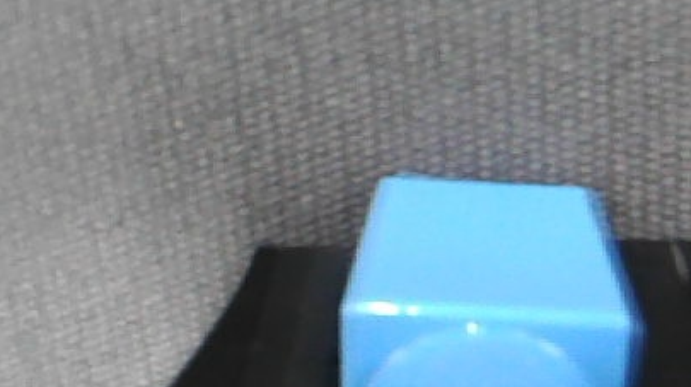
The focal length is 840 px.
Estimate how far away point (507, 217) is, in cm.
9.6
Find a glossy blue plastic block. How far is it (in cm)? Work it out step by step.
Pixel: (490, 323)
Edges: (342, 345), (637, 345)
Apparent span = 637 - 342 = 295 px
Real span ≈ 2.8 cm
Distance from the camera = focal length * real span / apparent span = 840 * 2.8 / 295 = 8.0 cm
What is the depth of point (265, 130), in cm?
10.9
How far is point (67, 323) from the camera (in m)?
0.119
